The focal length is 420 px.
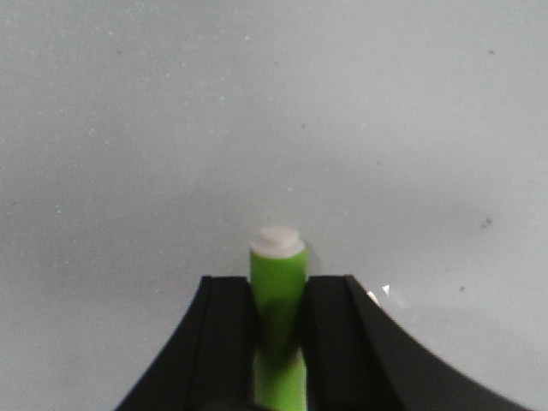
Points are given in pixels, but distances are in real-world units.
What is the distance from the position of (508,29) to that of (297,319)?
0.100 m

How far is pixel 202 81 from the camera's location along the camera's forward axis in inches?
4.83

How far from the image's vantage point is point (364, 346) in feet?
0.283

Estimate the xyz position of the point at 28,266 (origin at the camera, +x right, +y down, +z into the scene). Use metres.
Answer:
(-0.076, 0.022, 0.132)

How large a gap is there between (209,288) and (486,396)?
0.063 metres

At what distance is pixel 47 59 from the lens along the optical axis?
12.1 cm

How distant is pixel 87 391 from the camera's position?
0.140 m

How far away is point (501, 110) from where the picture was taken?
0.410ft

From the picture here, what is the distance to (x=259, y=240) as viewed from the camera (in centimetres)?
10.9

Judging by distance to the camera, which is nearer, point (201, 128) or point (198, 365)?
point (198, 365)

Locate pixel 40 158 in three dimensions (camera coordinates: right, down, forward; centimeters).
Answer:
(-6.9, -1.1, 12.6)

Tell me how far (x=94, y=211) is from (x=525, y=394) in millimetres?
152

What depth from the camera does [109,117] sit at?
124mm

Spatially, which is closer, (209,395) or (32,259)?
(209,395)

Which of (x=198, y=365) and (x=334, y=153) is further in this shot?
(x=334, y=153)

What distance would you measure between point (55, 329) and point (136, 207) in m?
0.049

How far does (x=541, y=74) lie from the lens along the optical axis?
0.404ft

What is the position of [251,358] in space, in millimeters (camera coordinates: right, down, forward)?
(-5, 38, 98)

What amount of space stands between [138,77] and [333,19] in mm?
58

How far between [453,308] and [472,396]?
7.2 cm

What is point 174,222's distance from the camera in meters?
0.130
